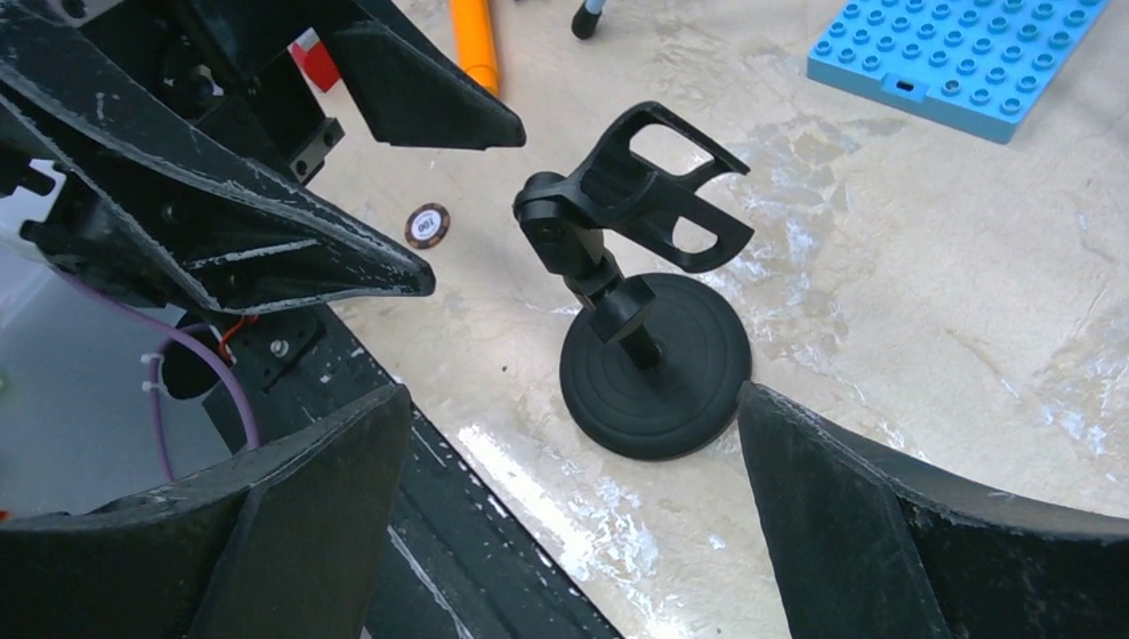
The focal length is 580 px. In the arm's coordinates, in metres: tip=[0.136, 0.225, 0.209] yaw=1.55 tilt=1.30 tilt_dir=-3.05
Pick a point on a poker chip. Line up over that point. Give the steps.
Poker chip: at (429, 222)
Spot straight below the gripper: (701, 526)
Offset right in the picture ≈ -0.187 m
Offset up in the picture ≈ 0.233 m
Picture right, in the arm's axes = (cos(yaw), sin(yaw)) = (cos(1.55), sin(1.55)) = (0.021, 1.000)
Picture up, in the arm's axes = (-sin(yaw), cos(yaw)) = (-1.000, 0.021)
Move = offset right × picture right + offset up × picture up = -0.187 × (0.021, 1.000) + 0.233 × (-1.000, 0.021) = (-0.237, -0.182) m
New position = tip + move = (0.136, 0.225) + (-0.237, -0.182) = (-0.101, 0.043) m
Distance to move = √((-0.237)² + (-0.182)²) = 0.299 m
Lined up already (within 0.02 m)? 0.299 ≥ 0.02, so no
